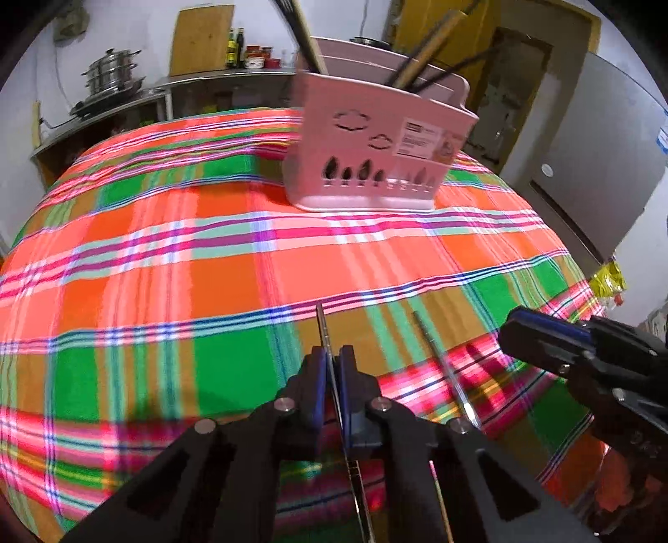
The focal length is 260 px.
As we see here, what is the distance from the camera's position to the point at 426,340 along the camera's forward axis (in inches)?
5.67

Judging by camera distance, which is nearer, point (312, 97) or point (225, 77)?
point (312, 97)

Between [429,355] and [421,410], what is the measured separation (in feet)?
0.11

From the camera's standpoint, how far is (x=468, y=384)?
0.421 ft

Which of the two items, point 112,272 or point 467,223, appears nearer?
point 112,272

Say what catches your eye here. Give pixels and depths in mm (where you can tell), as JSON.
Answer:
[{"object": "counter", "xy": [202, 78]}, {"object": "pink utensil holder", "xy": [376, 155], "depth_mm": 176}, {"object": "plaid tablecloth", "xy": [125, 272], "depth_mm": 131}, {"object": "thin metal chopstick", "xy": [322, 330], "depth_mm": 127}]

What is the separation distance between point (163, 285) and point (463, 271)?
0.22 meters

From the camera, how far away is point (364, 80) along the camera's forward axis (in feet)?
0.50

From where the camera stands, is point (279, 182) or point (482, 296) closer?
point (482, 296)

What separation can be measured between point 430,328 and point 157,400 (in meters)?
0.16

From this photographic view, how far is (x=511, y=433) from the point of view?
0.360ft

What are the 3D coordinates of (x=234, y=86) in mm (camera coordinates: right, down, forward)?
(-520, -1086, 1000)

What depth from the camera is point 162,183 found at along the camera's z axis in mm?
189

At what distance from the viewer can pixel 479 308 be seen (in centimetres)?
16.6

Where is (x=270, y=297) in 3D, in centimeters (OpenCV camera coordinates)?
(-3.4, 0.6, 14.4)

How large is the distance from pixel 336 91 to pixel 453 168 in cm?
26.8

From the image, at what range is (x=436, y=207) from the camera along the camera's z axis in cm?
24.0

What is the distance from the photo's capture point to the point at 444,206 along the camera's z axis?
244 mm
